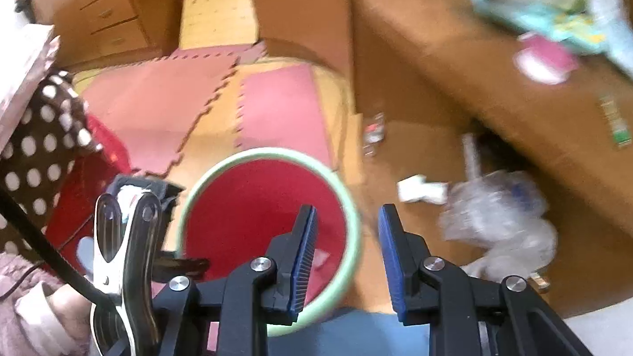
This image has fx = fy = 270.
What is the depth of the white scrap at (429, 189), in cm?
47.1
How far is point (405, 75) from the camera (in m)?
0.498
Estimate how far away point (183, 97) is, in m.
0.862
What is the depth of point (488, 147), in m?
0.508
